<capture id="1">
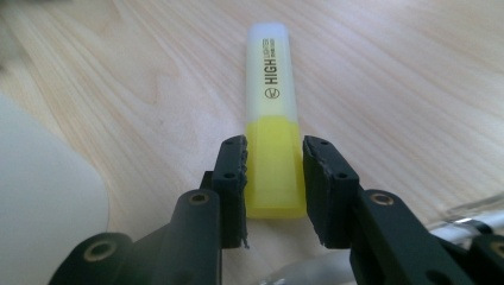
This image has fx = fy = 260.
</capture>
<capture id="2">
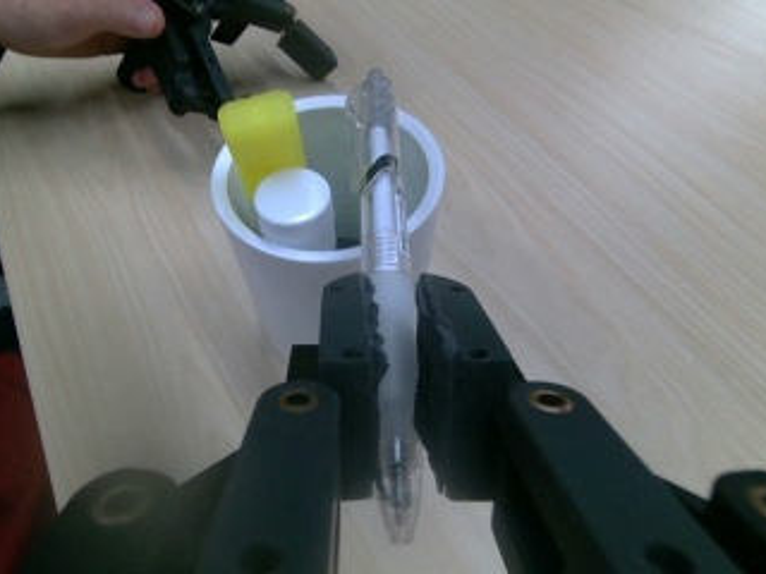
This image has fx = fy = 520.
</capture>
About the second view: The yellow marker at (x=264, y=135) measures 0.02m across.
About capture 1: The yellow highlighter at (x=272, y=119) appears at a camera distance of 0.11m.
